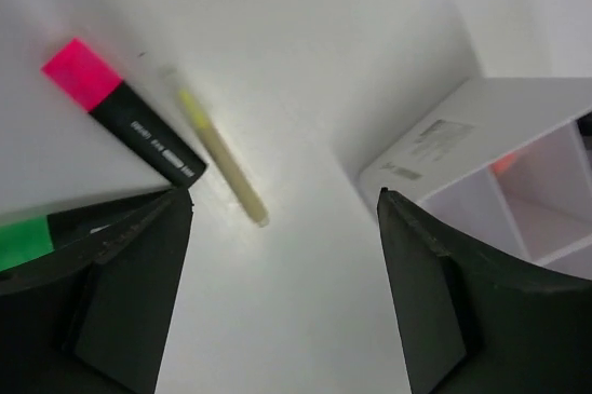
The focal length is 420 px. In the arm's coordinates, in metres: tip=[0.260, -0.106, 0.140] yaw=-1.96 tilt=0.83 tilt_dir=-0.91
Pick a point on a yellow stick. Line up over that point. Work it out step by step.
Yellow stick: at (224, 158)
Spot straight below the gripper: (189, 143)
Offset right in the image ≈ 0.022 m
Offset up in the image ≈ -0.012 m
Image right, in the arm's axes = (cos(yaw), sin(yaw)) = (cos(-1.96), sin(-1.96)) = (-0.379, -0.925)
Image up, in the arm's axes = (-sin(yaw), cos(yaw)) = (0.925, -0.379)
Move = offset right × image right + offset up × image up = 0.022 × (-0.379, -0.925) + (-0.012) × (0.925, -0.379) = (-0.019, -0.016) m
New position = tip + move = (0.260, -0.106) + (-0.019, -0.016) = (0.241, -0.122) m
Distance to move = √((-0.019)² + (-0.016)²) = 0.025 m
Lined up before the move (within 0.02 m)? 0.025 ≥ 0.02, so no
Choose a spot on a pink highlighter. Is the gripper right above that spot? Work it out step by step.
Pink highlighter: at (126, 108)
Spot straight below the gripper: (189, 143)
Offset right in the image ≈ -0.036 m
Offset up in the image ≈ 0.023 m
Image right, in the arm's axes = (cos(yaw), sin(yaw)) = (cos(-1.96), sin(-1.96)) = (-0.379, -0.925)
Image up, in the arm's axes = (-sin(yaw), cos(yaw)) = (0.925, -0.379)
Move = offset right × image right + offset up × image up = -0.036 × (-0.379, -0.925) + 0.023 × (0.925, -0.379) = (0.035, 0.025) m
New position = tip + move = (0.260, -0.106) + (0.035, 0.025) = (0.295, -0.081) m
Distance to move = √(0.035² + 0.025²) = 0.043 m
Lined up (within 0.02 m)? 0.043 ≥ 0.02, so no
